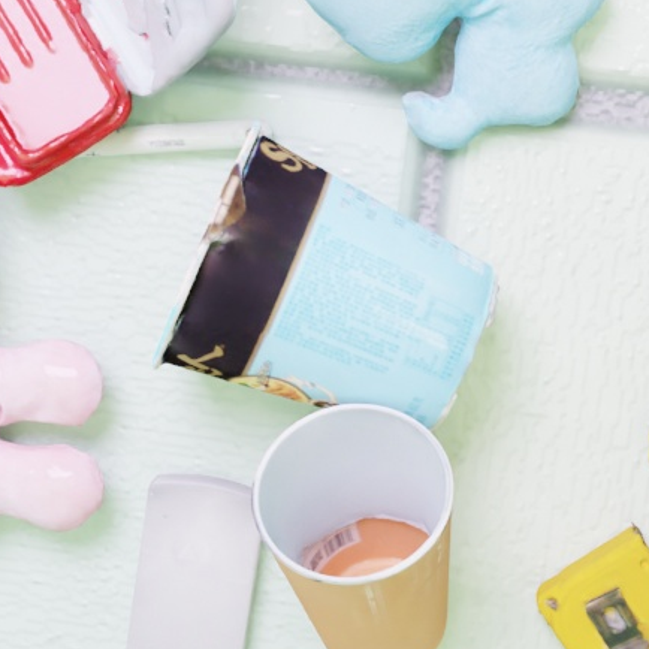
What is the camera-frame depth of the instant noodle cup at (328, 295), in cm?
57.5
